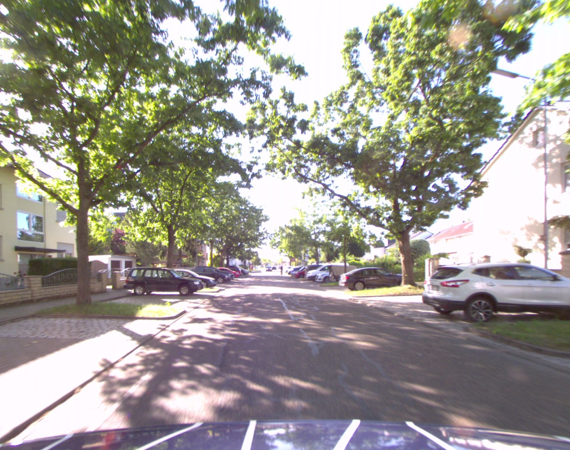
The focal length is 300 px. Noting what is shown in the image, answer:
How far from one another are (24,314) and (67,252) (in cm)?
1399

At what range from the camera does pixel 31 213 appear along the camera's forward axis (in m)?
17.4

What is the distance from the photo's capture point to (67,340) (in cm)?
626

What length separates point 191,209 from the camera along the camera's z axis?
1842cm

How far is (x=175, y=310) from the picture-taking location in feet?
37.0

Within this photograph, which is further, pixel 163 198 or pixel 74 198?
pixel 163 198

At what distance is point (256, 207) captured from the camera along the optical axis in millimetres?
45901

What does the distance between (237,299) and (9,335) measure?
32.3 ft

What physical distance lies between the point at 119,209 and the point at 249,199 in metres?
33.6

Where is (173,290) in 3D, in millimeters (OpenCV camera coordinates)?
(-6411, 3587, 15875)

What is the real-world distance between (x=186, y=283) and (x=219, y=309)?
546 centimetres

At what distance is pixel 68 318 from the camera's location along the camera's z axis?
8337mm

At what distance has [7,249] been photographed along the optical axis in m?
15.2

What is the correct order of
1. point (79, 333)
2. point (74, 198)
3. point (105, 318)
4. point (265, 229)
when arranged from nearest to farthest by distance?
point (79, 333) → point (105, 318) → point (74, 198) → point (265, 229)

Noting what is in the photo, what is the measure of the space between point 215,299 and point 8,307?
8.66 m

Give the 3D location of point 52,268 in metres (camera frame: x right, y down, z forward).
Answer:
(-12.29, 2.16, 14.28)

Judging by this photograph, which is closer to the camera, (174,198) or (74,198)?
(74,198)

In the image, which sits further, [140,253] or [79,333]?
[140,253]

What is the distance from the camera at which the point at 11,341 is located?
592 cm

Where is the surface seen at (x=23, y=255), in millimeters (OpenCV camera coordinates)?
(-15814, 1731, 16317)

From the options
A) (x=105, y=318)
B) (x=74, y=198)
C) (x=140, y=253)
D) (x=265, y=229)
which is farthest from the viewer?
(x=265, y=229)

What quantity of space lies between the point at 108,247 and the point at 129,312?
134ft

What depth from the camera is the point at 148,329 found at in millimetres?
7721
